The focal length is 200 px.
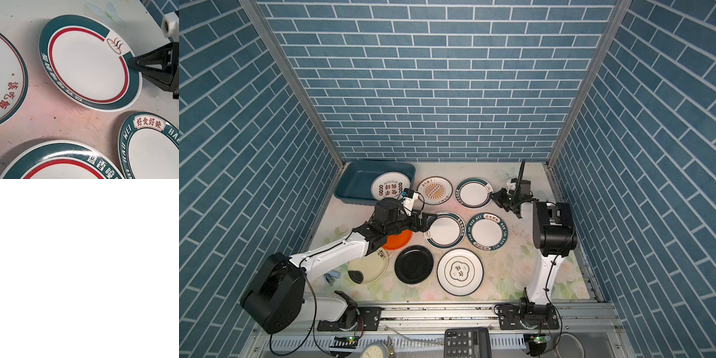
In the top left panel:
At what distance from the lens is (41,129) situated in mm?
281

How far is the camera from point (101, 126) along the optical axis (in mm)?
334

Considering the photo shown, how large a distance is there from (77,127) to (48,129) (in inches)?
1.86

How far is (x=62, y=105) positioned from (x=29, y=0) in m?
0.229

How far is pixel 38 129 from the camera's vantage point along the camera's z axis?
27.9 cm

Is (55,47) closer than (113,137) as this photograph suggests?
No

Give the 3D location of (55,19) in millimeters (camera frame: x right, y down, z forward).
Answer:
(-62, -112, 391)

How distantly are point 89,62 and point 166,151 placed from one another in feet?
0.692

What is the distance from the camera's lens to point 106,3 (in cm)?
59.9

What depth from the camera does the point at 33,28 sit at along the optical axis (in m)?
0.394

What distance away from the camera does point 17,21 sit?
1.256 ft

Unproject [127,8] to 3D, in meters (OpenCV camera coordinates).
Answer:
(0.111, -0.217, 0.651)

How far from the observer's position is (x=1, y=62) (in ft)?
0.999

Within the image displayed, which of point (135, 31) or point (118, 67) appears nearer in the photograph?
point (118, 67)

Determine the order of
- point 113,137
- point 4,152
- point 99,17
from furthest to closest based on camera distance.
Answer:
point 99,17 > point 113,137 > point 4,152

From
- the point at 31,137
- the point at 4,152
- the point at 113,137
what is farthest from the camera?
the point at 113,137

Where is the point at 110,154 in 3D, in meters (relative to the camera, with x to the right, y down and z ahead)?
(0.032, 0.097, 0.309)

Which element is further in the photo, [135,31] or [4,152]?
[135,31]

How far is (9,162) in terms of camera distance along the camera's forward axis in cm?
23.5

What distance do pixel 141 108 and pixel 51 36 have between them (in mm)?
212

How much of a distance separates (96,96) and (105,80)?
49mm

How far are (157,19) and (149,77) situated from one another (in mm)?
481

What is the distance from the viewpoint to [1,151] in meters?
0.239
